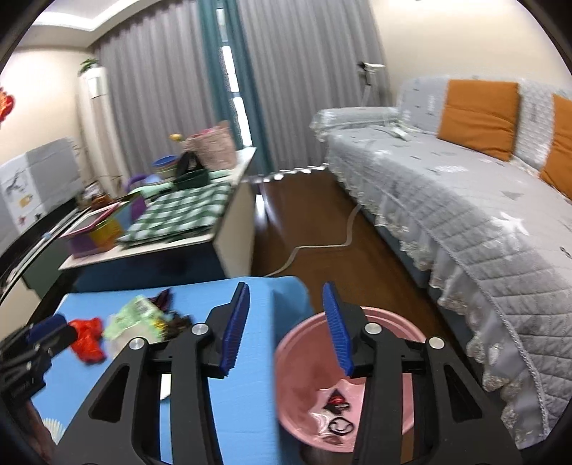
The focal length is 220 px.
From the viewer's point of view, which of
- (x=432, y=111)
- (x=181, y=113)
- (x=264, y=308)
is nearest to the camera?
(x=264, y=308)

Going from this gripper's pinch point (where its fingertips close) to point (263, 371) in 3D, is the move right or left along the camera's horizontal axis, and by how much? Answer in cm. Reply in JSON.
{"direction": "left", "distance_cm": 3.1}

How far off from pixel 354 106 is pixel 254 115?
101.5 centimetres

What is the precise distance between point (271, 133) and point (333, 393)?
2.102 m

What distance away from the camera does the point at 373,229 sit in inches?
41.15

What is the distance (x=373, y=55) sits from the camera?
5.064 ft

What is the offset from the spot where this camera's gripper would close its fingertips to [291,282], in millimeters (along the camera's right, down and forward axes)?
(12, 74, 376)

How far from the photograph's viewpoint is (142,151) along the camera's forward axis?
1902 millimetres

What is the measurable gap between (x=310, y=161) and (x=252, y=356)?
2.131m

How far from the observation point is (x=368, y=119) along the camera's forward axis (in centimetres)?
145.2

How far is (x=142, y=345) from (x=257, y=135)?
2.162 meters

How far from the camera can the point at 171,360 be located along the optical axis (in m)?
0.063

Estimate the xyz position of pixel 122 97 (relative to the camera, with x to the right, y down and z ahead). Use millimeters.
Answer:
(-1776, -1494, 1535)

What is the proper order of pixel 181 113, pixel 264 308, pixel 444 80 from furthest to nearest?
pixel 181 113 → pixel 444 80 → pixel 264 308

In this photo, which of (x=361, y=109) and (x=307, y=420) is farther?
(x=361, y=109)

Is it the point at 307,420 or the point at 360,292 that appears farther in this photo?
the point at 360,292

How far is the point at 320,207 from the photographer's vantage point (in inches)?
53.49

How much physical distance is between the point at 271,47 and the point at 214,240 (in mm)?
2121

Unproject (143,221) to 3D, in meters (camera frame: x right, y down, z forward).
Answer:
(-0.362, -0.035, 0.476)

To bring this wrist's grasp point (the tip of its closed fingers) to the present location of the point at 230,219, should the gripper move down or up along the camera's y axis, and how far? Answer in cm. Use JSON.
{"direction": "up", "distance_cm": 7.7}

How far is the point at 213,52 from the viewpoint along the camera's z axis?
147.9 centimetres

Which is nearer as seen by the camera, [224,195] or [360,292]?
[224,195]

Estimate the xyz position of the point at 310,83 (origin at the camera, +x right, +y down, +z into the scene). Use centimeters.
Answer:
(23.5, -145.5, 174.8)

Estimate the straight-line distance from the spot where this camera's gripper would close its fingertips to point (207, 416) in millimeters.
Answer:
91

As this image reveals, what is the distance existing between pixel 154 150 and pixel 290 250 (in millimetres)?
1954

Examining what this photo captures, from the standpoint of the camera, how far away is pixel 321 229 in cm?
112.9

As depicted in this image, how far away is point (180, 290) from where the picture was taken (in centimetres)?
41.6
